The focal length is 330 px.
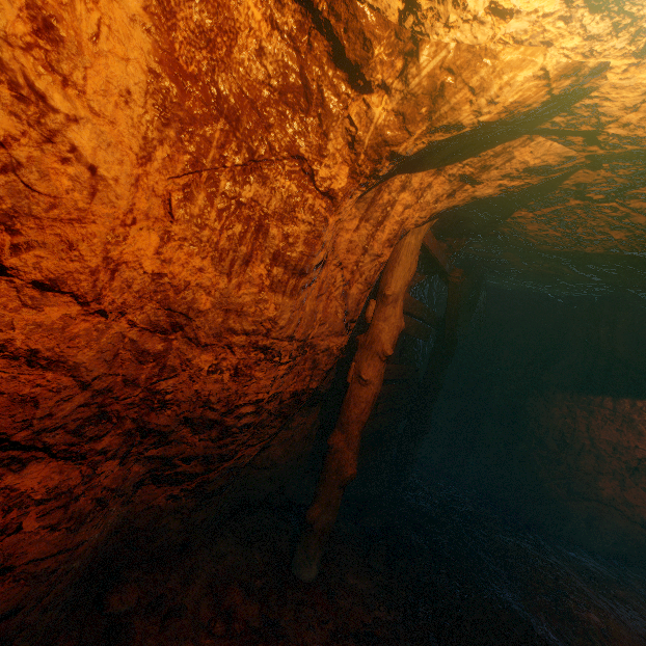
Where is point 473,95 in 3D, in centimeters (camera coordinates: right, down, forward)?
(88, -134, 196)

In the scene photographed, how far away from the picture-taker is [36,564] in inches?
82.6

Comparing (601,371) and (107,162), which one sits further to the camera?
(601,371)

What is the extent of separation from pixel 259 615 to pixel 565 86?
4.52m

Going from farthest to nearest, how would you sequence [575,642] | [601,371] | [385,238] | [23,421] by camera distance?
[601,371] → [575,642] → [385,238] → [23,421]

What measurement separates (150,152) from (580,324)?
756cm

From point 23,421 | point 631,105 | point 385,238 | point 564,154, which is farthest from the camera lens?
point 385,238

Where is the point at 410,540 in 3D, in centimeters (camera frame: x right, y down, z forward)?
(125, 311, 471)

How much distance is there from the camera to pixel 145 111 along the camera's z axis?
173 cm

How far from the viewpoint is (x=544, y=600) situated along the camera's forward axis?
427 centimetres

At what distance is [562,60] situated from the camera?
175 cm

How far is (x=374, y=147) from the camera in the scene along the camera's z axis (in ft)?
7.69

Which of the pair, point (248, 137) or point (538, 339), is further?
point (538, 339)

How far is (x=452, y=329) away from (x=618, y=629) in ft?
14.1

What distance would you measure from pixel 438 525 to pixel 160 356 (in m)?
5.09

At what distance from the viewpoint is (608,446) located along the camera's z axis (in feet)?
20.5

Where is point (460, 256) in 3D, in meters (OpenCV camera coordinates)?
(2.53, -1.23, 6.11)

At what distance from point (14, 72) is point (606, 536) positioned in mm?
9499

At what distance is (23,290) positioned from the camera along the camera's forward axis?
155cm

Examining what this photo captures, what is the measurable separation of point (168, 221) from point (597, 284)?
20.9 ft

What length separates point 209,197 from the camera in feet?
7.22

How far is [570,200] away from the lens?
329 centimetres

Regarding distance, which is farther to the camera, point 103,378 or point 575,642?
point 575,642
